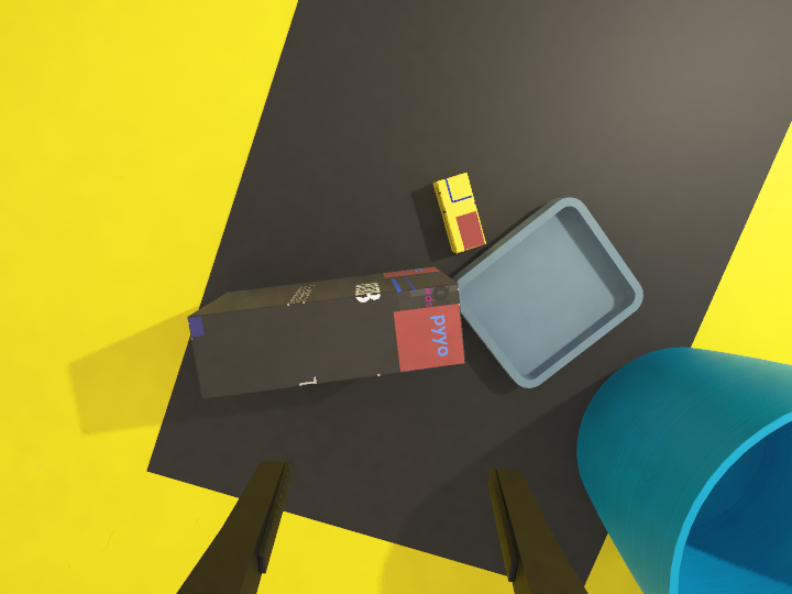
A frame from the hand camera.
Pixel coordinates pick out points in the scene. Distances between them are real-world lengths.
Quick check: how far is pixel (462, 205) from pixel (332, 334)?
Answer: ~5.5 inches
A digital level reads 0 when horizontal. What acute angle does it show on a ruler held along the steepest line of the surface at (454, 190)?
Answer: ~0°
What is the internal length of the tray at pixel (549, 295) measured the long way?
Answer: ~4.2 inches
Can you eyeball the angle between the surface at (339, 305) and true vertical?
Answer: ~89°
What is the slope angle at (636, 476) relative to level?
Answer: ~85°
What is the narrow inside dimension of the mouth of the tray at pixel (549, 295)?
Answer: ~3.6 inches
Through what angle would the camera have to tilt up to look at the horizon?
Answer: ~80°
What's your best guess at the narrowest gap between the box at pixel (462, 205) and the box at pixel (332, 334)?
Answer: ~0.7 inches
